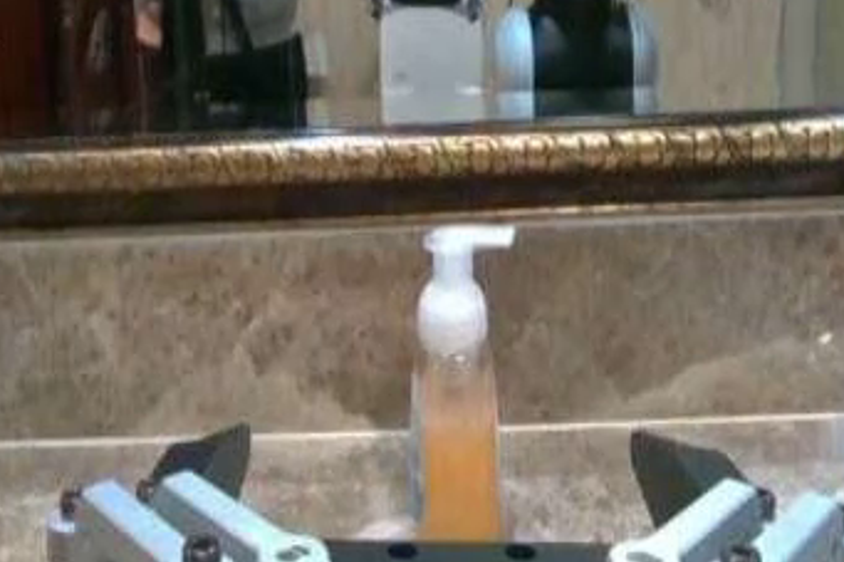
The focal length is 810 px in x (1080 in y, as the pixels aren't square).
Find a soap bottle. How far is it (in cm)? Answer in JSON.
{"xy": [454, 380], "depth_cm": 46.2}
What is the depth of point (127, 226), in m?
0.559
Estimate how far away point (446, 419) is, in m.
0.460
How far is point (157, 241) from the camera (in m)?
0.558
